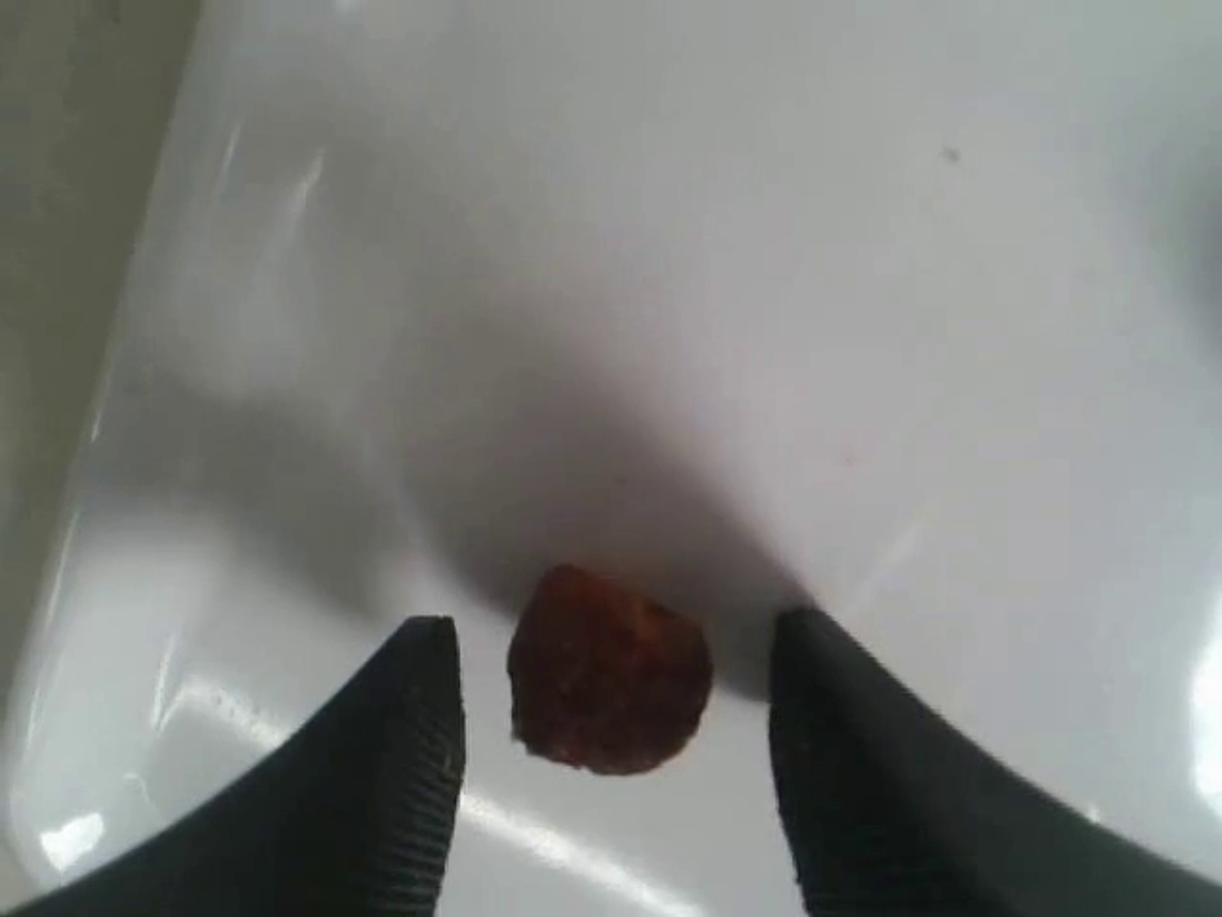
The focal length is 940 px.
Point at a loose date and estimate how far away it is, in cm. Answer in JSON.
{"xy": [611, 669], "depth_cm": 10.7}
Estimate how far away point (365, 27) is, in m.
0.096
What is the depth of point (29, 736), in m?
0.146
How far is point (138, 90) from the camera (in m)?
0.103
